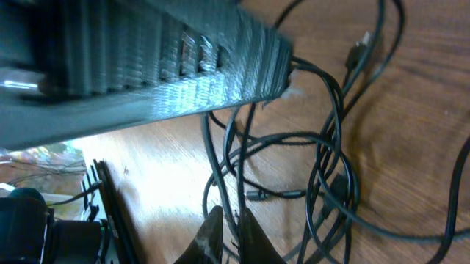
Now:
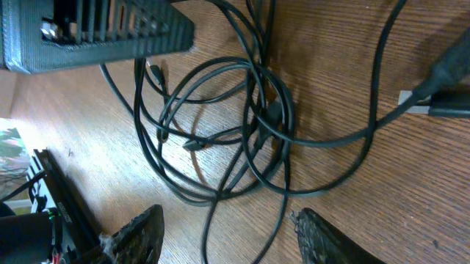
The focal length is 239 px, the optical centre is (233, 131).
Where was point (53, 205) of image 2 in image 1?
[104, 217]
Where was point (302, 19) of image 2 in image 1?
[378, 108]
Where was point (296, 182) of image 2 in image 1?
[357, 259]
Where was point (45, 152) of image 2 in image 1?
[102, 163]
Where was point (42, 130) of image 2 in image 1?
[103, 142]
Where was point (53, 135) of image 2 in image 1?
[112, 149]
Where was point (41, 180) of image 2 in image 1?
[97, 190]
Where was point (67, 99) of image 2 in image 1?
hidden
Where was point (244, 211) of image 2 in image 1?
out of view
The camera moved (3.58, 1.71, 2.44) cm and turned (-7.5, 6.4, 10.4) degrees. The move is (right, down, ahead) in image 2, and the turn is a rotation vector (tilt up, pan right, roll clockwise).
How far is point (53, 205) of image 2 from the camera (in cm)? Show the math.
In image 1: (104, 217)
Lens distortion: small
With the camera's turn undone = (104, 217) rotated by (7.5, -6.4, -10.4) degrees = (90, 212)
Disparity in x = 90 - 53 = 37 px
Pixels from centre = 90 - 233 = -143 px
Depth = (focal length × move right - pixels from centre × move ahead) / disparity = (239 × 3.58 - (-143) × 2.44) / 37 = (855.62 - (-348.92)) / 37 = 1204.54 / 37 = 32.6 cm
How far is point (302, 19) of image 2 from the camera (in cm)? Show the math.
In image 1: (378, 108)
Lens distortion: small
With the camera's turn undone = (378, 108) rotated by (7.5, -6.4, -10.4) degrees = (338, 55)
Disparity in x = 338 - 302 = 36 px
Pixels from centre = 338 - 233 = 105 px
Depth = (focal length × move right - pixels from centre × move ahead) / disparity = (239 × 3.58 - 105 × 2.44) / 36 = (855.62 - 256.2) / 36 = 599.42 / 36 = 16.7 cm
